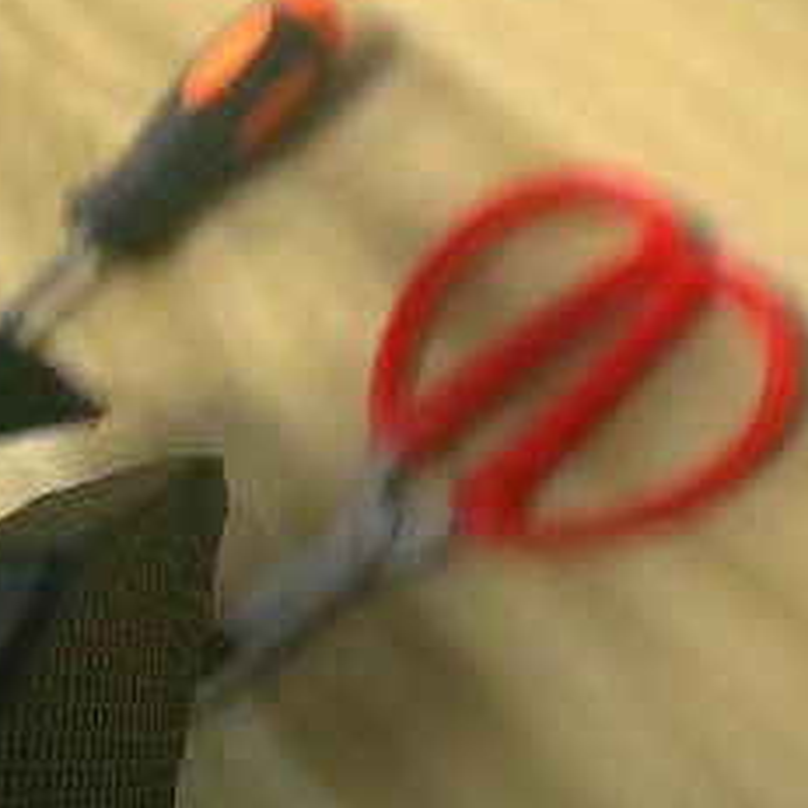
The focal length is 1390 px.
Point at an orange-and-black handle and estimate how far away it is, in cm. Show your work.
Location: (260, 71)
Edges: (176, 85), (250, 159)
Span in the image = √((250 − 176)² + (159 − 85)²) = 105 px
Real span ≈ 2.7 cm
Distance = focal length × real span ÷ span in the image = 1390 × 2.7 ÷ 105 = 35.7 cm
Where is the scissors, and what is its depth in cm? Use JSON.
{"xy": [641, 299], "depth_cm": 32.3}
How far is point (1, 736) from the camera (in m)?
0.07
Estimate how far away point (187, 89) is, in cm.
36.3
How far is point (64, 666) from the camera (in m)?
0.07
